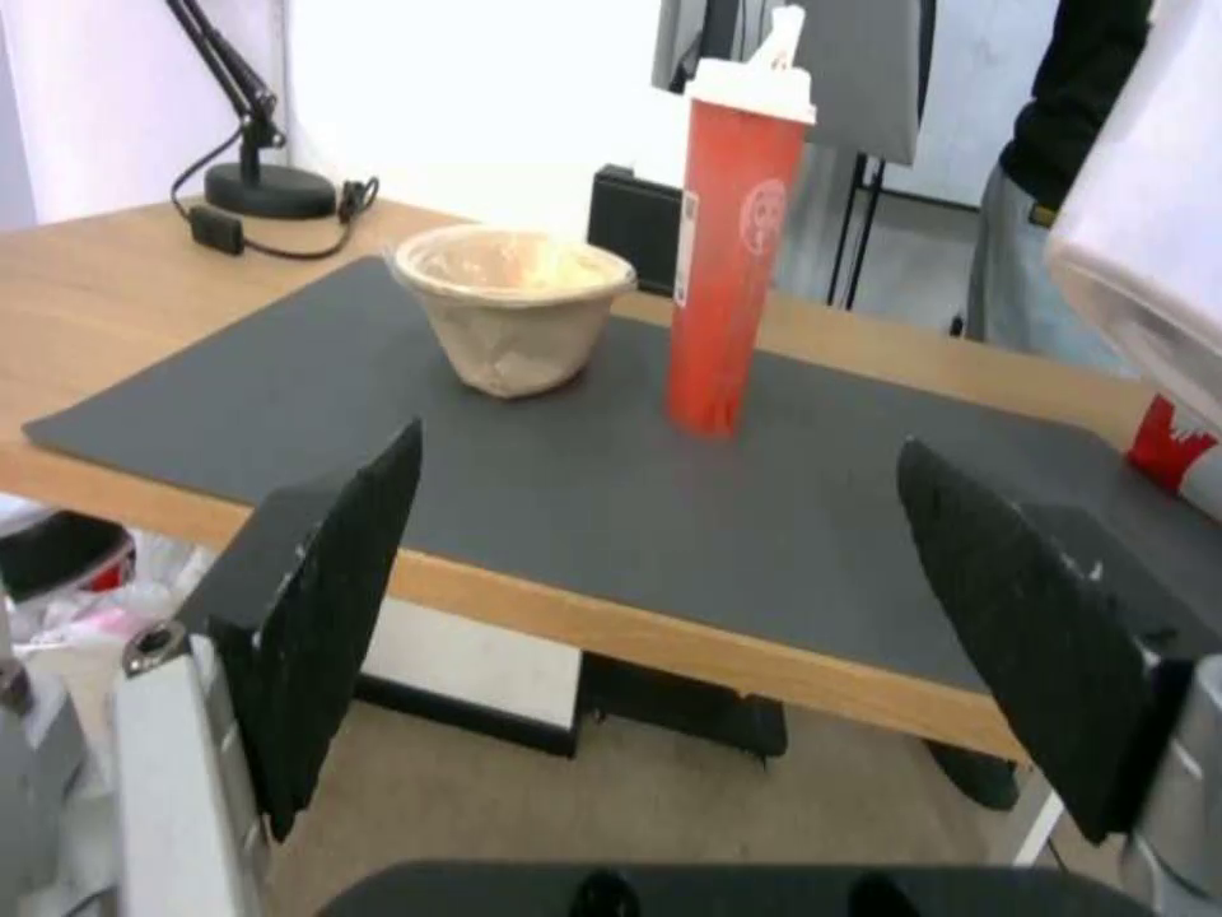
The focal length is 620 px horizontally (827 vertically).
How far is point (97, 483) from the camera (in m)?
0.30
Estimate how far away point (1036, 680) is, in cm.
9.0
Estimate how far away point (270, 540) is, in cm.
8.9
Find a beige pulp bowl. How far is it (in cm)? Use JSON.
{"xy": [516, 303], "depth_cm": 37.2}
